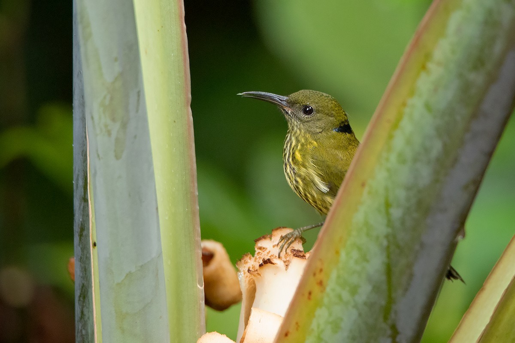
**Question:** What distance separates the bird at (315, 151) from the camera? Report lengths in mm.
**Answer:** 345 millimetres.

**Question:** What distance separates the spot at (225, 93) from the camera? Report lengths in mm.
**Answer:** 371 millimetres.

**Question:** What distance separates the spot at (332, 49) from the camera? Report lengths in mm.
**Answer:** 344 millimetres.

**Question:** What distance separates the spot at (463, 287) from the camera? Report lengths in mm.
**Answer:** 311 millimetres.

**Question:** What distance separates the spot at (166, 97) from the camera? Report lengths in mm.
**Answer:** 186 millimetres.

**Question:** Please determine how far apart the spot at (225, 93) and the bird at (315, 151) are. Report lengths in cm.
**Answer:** 5.2 centimetres.

